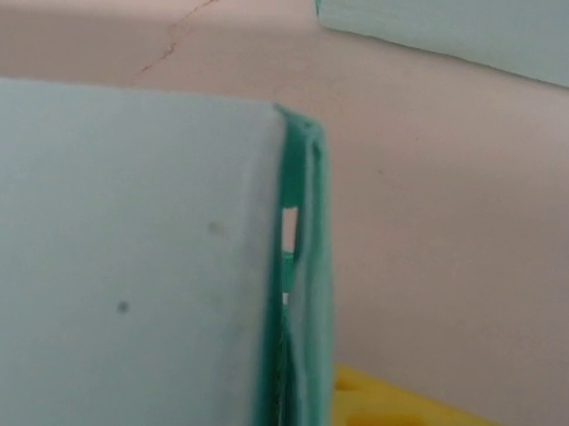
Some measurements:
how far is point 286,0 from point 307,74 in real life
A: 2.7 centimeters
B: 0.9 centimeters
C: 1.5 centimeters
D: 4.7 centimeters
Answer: A
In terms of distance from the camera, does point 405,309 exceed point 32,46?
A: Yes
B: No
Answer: B
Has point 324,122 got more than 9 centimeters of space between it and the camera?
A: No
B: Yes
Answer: B
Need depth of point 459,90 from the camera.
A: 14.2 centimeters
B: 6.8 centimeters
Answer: A
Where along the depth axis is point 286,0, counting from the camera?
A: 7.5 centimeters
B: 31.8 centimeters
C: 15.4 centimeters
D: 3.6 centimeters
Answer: C
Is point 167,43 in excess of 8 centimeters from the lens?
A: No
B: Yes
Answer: B
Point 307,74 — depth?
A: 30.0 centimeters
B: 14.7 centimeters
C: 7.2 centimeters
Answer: B
